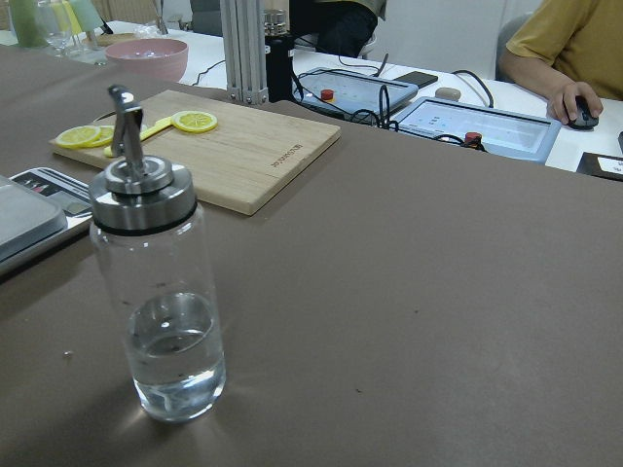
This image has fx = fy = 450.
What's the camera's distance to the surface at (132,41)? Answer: Approx. 115.0 centimetres.
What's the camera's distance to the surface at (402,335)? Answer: Approx. 36.2 centimetres.
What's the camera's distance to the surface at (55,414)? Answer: Approx. 30.3 centimetres.
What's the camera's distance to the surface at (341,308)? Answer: Approx. 38.5 centimetres.
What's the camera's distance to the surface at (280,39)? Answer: Approx. 80.7 centimetres.
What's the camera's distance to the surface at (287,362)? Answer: Approx. 34.0 centimetres.
